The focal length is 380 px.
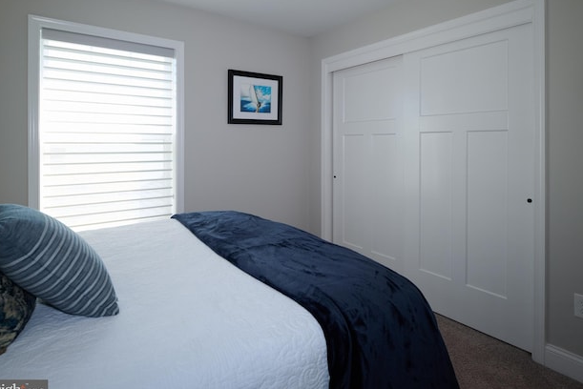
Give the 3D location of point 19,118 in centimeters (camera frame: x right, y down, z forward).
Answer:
(-189, -53, 263)

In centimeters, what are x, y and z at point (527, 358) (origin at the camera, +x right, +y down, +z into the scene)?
(142, 99, 229)

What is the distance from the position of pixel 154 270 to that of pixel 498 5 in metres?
2.55

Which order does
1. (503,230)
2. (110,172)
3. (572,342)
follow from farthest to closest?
(110,172), (503,230), (572,342)

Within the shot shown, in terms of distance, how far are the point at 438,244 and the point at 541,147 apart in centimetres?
102

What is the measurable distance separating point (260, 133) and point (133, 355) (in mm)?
3080

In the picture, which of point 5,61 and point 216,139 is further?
point 216,139

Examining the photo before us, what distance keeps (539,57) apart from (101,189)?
3.13 m

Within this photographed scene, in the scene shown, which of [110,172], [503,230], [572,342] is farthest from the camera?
[110,172]

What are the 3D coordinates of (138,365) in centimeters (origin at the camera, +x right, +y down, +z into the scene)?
(-36, 40, 88)

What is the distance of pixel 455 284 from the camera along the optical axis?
2.80 metres

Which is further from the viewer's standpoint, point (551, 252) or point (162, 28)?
point (162, 28)

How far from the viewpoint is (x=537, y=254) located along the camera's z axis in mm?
2219

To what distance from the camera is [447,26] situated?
2715 millimetres

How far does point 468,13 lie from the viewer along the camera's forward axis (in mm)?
2597

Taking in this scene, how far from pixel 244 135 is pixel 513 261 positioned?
2.48 metres

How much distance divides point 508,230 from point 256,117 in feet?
7.85

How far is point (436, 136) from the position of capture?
2880mm

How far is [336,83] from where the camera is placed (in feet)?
12.6

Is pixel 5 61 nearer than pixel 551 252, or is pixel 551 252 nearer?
pixel 551 252

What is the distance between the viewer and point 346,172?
3774 millimetres

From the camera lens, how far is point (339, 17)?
3.46 metres

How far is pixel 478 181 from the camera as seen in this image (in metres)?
2.63
